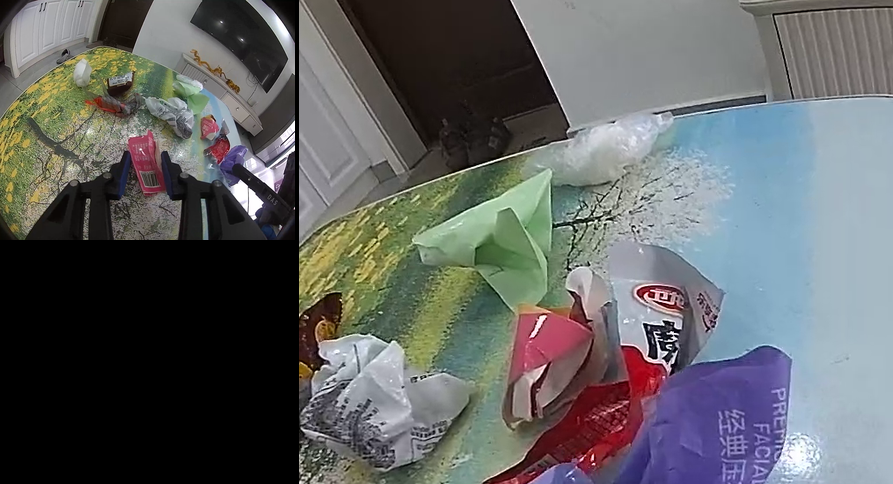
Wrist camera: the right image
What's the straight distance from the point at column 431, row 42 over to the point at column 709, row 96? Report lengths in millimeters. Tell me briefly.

Somewhere around 1321 mm.

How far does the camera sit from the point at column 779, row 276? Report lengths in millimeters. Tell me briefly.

Roughly 217 mm from the viewpoint.

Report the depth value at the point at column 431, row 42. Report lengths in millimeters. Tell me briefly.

It's roughly 2190 mm from the lens.

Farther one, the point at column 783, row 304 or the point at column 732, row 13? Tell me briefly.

My answer is the point at column 732, row 13.

